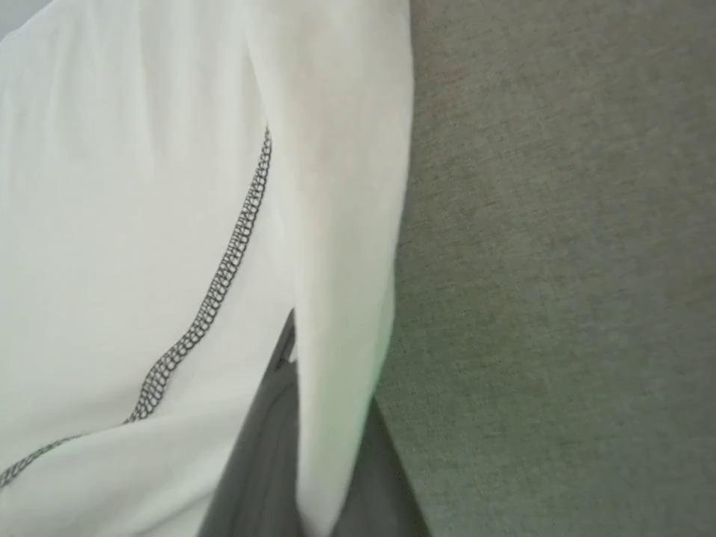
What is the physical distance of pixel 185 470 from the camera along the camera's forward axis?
111mm

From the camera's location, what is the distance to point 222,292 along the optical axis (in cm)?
12.5

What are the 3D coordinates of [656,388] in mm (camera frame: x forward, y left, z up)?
(93, -71, -29)

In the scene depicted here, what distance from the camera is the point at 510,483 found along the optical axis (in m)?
0.10

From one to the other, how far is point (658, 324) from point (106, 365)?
17.8 centimetres

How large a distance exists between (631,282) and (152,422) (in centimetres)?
14.8

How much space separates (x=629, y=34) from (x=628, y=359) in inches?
3.72

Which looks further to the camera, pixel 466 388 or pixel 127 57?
pixel 127 57

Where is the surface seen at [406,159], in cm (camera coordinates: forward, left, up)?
(11.9, -1.5, 3.4)

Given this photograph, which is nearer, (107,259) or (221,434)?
(221,434)

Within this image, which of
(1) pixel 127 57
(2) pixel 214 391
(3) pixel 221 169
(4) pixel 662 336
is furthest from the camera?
(1) pixel 127 57

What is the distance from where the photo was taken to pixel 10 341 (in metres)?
0.15

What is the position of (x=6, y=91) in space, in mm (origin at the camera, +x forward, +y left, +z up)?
(227, 252, 128)

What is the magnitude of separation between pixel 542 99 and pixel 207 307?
0.13 metres

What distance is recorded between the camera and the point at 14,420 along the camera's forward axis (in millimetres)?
140

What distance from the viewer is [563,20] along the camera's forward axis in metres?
0.12

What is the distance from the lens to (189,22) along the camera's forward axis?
6.37 inches

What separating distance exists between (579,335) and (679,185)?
47 mm

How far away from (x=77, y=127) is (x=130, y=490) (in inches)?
7.02

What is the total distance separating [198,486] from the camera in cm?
11.0

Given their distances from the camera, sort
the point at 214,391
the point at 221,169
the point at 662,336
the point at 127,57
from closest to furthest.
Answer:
the point at 662,336 → the point at 214,391 → the point at 221,169 → the point at 127,57

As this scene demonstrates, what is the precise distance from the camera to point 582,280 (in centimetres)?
10.4

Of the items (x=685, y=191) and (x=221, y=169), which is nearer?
(x=685, y=191)
